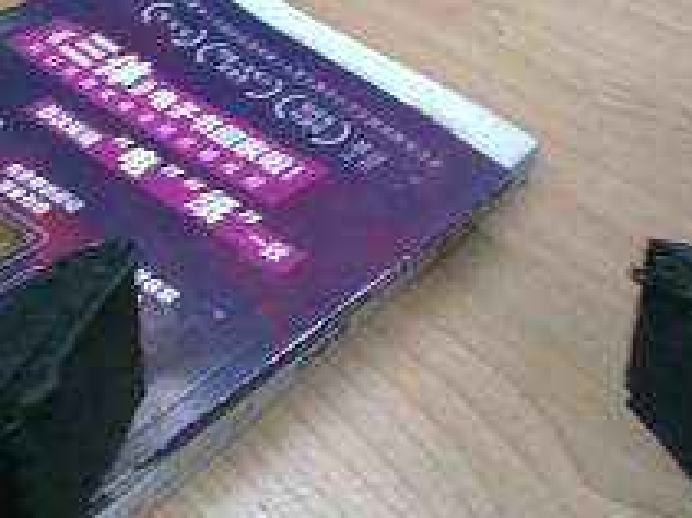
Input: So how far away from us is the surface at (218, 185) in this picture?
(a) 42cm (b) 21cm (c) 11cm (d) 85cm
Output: b
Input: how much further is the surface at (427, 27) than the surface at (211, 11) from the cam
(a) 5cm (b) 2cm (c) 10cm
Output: a
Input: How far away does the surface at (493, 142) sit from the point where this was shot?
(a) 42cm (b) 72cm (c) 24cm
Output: c
